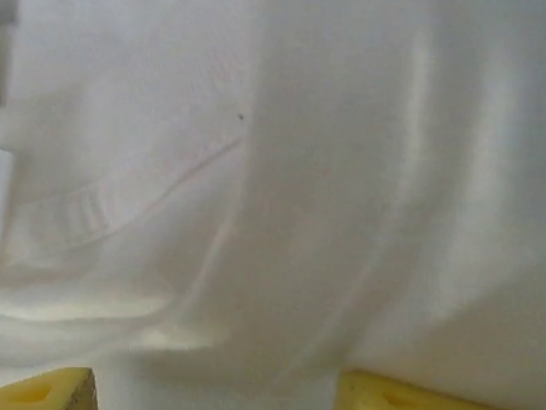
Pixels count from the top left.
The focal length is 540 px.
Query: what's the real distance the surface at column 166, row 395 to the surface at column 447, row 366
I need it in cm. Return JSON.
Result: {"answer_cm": 5.2}
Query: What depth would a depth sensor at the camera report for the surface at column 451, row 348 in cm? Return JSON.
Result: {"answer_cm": 8.4}
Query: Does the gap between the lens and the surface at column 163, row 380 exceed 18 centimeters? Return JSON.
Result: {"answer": false}
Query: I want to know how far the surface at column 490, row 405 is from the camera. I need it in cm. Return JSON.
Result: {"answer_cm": 8.4}
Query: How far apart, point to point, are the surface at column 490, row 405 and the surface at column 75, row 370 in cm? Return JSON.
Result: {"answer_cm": 6.4}
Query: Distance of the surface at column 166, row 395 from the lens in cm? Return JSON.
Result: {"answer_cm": 10.3}
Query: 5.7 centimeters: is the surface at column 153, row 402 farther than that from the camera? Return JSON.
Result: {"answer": true}
